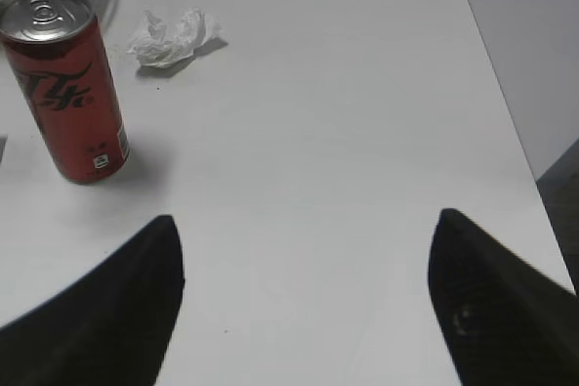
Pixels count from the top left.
Prompt: Compute the distance along the gripper's forward axis from the finger tips to the can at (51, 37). Answer in inches.
Response: Looks like 6.9 inches.

Prompt: State the lateral offset of the can with respect to the gripper tips. Answer in inches.
Response: 5.5 inches left, more or less.

